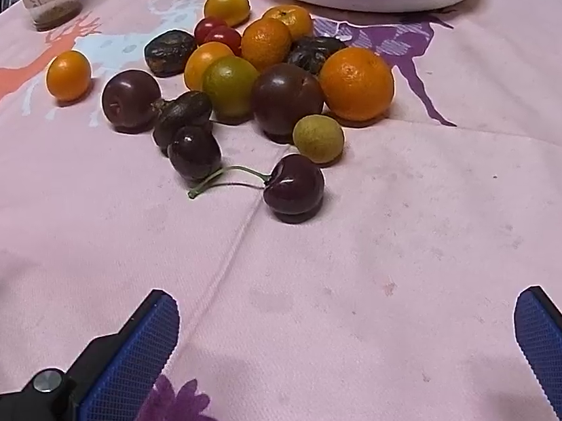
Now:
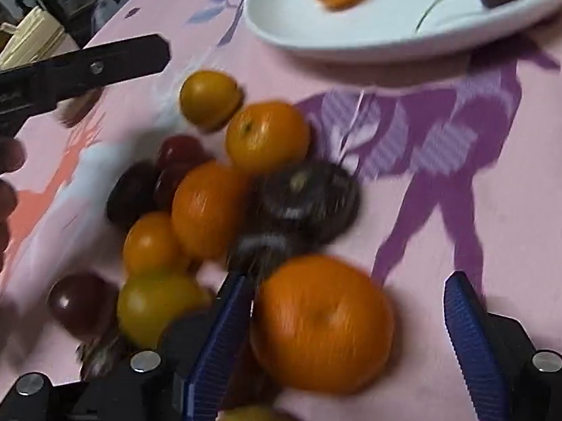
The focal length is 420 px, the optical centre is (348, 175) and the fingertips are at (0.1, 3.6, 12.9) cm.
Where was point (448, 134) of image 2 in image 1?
[394, 44]
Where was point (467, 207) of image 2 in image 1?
[411, 67]
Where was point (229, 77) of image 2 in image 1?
out of view
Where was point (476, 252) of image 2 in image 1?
[419, 82]
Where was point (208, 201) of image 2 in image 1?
[271, 33]
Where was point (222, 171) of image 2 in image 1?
[277, 25]
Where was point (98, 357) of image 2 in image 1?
[177, 106]
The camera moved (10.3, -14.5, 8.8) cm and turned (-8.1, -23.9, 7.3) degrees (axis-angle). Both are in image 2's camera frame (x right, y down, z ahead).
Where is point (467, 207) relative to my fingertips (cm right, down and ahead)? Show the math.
Match in image 1: (411, 67)
Lens distortion: small
Corrected for the turn = (411, 67) rotated by (8.1, 23.9, -7.3) degrees = (601, -46)
Shift in y = -46 − 207 = -253 px
Pixels from centre = -46 − 175 = -221 px
Depth = (focal length × move down − pixels from centre × move ahead) / shift = (420 × (-14.5) − (-221) × 8.8) / (-253) = (-6090 − (-1944.8)) / (-253) = -4145.2 / (-253) = 16.4 cm
Right of the camera ≈ 4.8 cm
Down from the camera ≈ 1.3 cm
Offset = (right, down, depth) − fingertips = (4.8, 1.3, 16.4) − (0.1, 3.6, 12.9) = (4.7, -2.3, 3.5) cm
Between the fingers? no
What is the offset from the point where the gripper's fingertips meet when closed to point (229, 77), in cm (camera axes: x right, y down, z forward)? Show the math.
Match in image 1: out of view, so can't triangulate
Depth by eye ≈ 25.0 cm
Right of the camera ≈ -7.5 cm
Down from the camera ≈ -6.1 cm
Offset = (right, down, depth) − fingertips = (-7.5, -6.1, 25.0) − (0.1, 3.6, 12.9) = (-7.6, -9.7, 12.1) cm
Between the fingers? no
